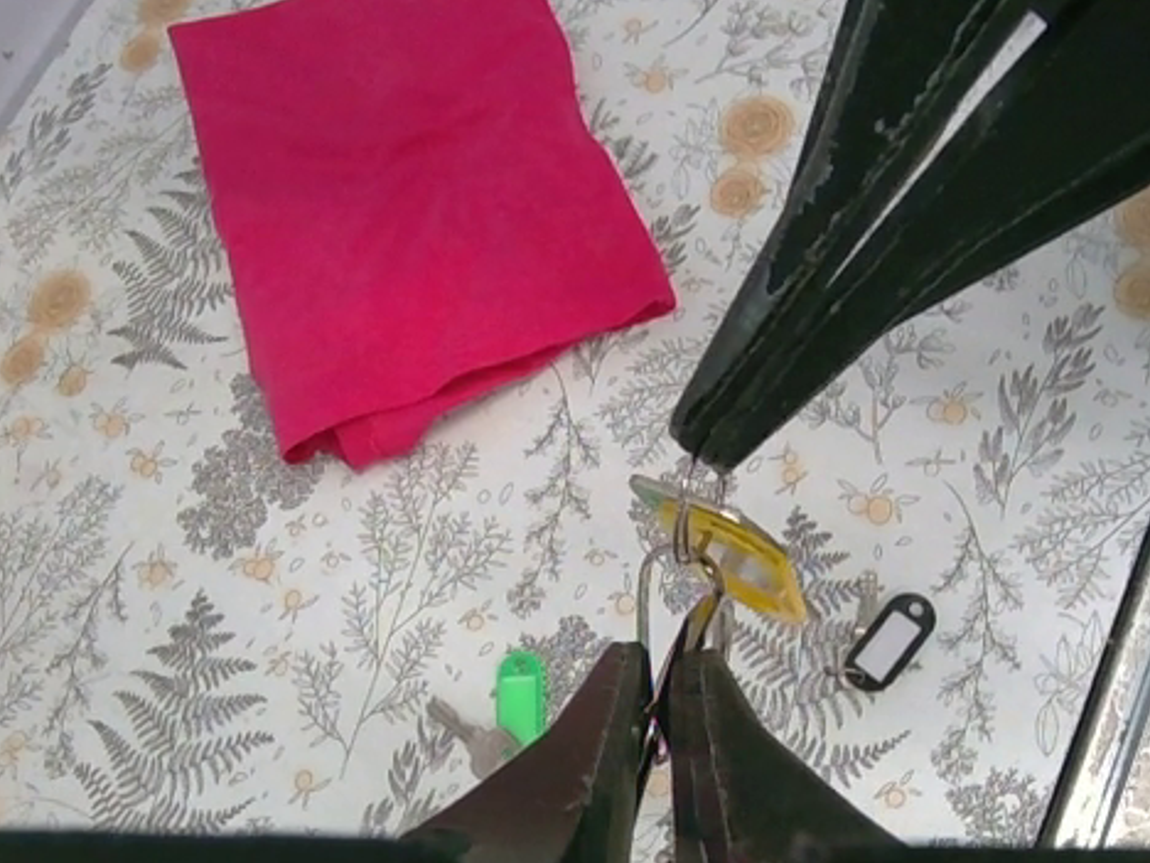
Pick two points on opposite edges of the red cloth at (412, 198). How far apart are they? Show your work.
Physical span ≈ 20.7 cm
Edge pixels: (230, 259), (594, 138)
Apparent span = √((594 - 230)² + (259 - 138)²) = 384 px
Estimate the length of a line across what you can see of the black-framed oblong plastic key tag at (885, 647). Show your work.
Physical span ≈ 4.9 cm
Edge pixels: (855, 687), (924, 598)
Apparent span = √((924 - 855)² + (687 - 598)²) = 113 px
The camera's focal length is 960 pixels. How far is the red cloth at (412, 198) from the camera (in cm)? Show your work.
Depth = focal length × physical span / apparent span = 960 × 20.7 / 384 = 51.8 cm
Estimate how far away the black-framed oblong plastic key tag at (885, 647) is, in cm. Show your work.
Depth = focal length × physical span / apparent span = 960 × 4.9 / 113 = 41.6 cm
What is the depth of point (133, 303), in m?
0.536
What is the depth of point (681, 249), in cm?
48.4
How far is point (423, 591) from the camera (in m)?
0.455
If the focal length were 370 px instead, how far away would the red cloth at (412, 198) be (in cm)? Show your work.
Depth = focal length × physical span / apparent span = 370 × 20.7 / 384 = 19.9 cm
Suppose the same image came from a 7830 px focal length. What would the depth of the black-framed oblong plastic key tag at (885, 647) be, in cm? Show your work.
Depth = focal length × physical span / apparent span = 7830 × 4.9 / 113 = 339.5 cm
